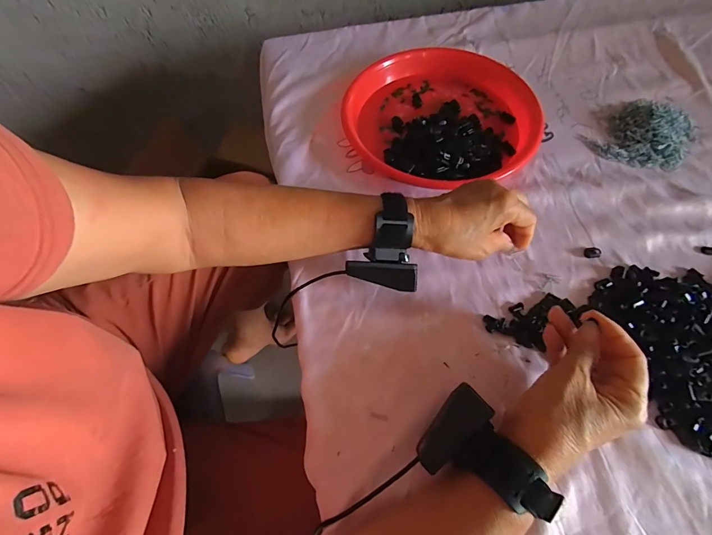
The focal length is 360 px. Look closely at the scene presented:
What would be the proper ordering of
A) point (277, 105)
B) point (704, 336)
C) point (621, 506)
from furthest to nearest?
point (277, 105)
point (704, 336)
point (621, 506)

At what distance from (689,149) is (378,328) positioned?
0.47 meters

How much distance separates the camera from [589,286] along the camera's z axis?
377 mm

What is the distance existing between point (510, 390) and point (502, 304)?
8.6cm

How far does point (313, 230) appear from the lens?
322 millimetres

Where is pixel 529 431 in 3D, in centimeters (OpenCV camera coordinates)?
(12.9, 12.2, 26.5)

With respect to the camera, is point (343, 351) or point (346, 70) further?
point (346, 70)

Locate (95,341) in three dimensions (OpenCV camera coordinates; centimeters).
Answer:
(-19.1, 5.4, 26.1)

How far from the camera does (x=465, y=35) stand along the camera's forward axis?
58.0 cm

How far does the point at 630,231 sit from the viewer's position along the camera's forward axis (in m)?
0.40

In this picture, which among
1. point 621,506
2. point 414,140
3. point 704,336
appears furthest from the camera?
point 414,140

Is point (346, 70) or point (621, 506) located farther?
point (346, 70)

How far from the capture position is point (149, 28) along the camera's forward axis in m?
0.70

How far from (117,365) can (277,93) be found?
41.4cm

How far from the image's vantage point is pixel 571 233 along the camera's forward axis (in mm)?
408

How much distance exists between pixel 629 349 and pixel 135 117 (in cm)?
103.1

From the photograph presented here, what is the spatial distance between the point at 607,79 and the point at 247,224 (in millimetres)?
562

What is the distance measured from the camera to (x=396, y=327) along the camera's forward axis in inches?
14.36

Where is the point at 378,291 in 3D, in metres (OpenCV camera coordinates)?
(0.024, 0.026, 0.381)

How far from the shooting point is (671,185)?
436mm

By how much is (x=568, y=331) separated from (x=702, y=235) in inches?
9.72

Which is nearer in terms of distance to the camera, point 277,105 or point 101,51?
point 277,105

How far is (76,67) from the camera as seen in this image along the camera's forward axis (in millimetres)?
739
